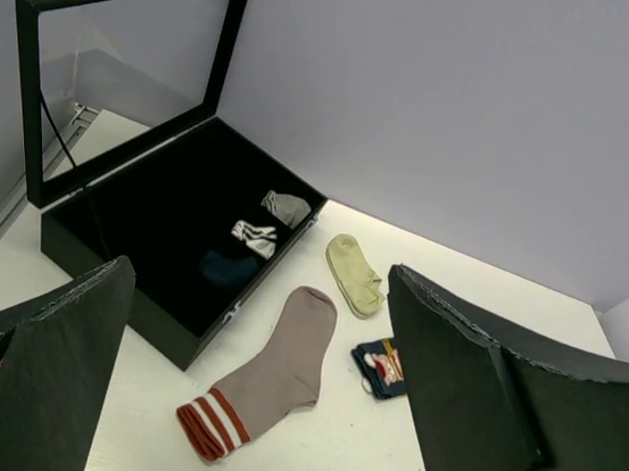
What is the current distance between the fingertips and the red-and-white striped cuff? In centimetres, please. Leave out the unit.
41.9
In this picture, how far from the camera is the beige knit sock at (254,397)? In centimetres, please. Leave out the unit.
54.3
how far sideways is the beige knit sock at (254,397) from the tool tip
In centimetres, please. Leave out the unit. Positive means right.
-2.3
